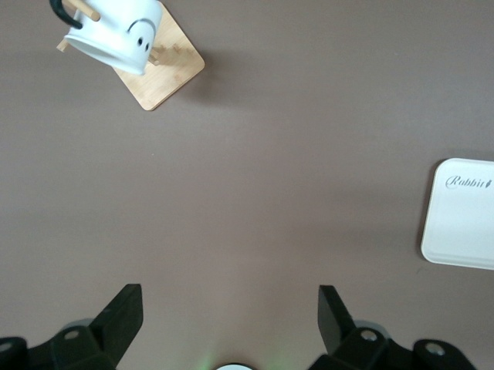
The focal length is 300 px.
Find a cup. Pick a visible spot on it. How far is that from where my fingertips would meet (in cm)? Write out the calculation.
Where the fingertips would meet: pixel (230, 301), depth ≈ 16.4 cm
Cup: pixel (119, 40), depth ≈ 34.0 cm
Forward = object depth - fingertip depth = 34.0 - 16.4 = 17.6 cm
Right of the fingertips ≈ -13.9 cm
Down from the fingertips ≈ -23.2 cm
Total distance = √(forward² + right² + down²) = √(17.6² + (-13.9)² + (-23.2)²) = 32.3 cm
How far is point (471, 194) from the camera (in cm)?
60.4
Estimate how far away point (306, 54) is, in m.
0.594
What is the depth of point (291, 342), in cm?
68.5
